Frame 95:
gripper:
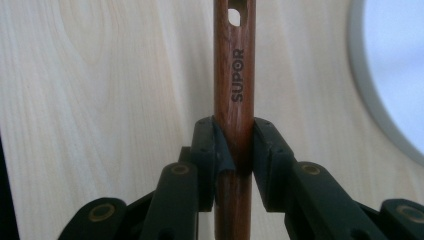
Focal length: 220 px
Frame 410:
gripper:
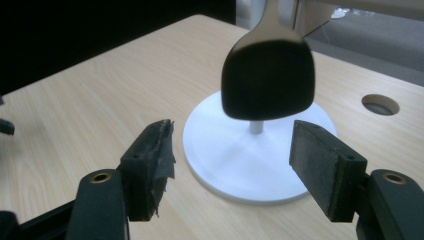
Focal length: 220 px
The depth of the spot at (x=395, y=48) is 160.3 cm.
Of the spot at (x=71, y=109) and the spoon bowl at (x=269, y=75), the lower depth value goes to the spoon bowl at (x=269, y=75).
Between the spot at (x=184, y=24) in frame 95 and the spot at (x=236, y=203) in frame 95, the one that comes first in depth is the spot at (x=236, y=203) in frame 95.
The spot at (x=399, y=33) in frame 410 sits 174.2 cm from the camera.
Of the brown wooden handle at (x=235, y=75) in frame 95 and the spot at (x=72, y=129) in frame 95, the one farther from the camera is the spot at (x=72, y=129) in frame 95.
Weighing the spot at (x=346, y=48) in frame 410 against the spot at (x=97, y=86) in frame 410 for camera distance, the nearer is the spot at (x=97, y=86) in frame 410.
